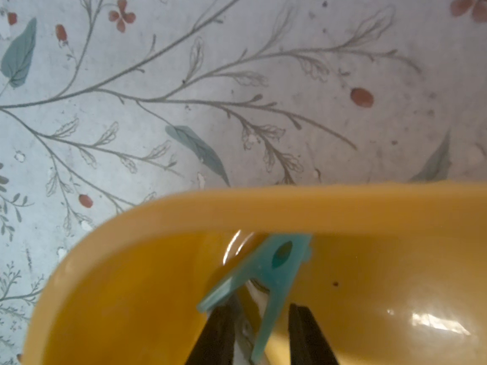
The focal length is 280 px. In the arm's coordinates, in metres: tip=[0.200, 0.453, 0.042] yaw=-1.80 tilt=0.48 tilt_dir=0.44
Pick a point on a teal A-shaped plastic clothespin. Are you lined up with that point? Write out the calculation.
Teal A-shaped plastic clothespin: at (280, 261)
Going straight down, the gripper lands at: (267, 314)
Gap right in the image ≈ 0.005 m
Gap up in the image ≈ 0.020 m
Image right, in the arm's axes = (cos(yaw), sin(yaw)) = (cos(-1.80), sin(-1.80)) = (-0.227, -0.974)
Image up, in the arm's axes = (-sin(yaw), cos(yaw)) = (0.974, -0.227)
Move = gap right · image right + gap up · image up = 0.005 · (-0.227, -0.974) + 0.020 · (0.974, -0.227) = (0.018, -0.009) m
Goal = tip + move = (0.200, 0.453) + (0.018, -0.009) = (0.218, 0.444) m
Distance to move = √(0.018² + (-0.009)²) = 0.02012 m
Lined up (within 0.02 m)? 0.02012 ≥ 0.02, so no
